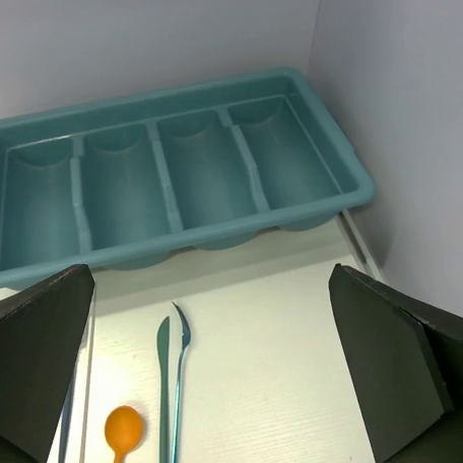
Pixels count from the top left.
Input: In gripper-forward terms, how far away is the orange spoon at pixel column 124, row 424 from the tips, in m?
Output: Around 0.029 metres to go.
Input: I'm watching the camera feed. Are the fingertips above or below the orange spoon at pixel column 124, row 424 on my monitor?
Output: The fingertips appear above the orange spoon at pixel column 124, row 424 in the picture.
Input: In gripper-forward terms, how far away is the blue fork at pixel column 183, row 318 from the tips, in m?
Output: Around 0.152 metres to go.
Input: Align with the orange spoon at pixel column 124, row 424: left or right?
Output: Hmm, left.
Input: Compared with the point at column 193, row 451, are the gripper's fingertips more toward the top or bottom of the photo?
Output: The gripper's fingertips are closer to the top edge than the point at column 193, row 451.
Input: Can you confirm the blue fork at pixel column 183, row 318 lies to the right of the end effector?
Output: no
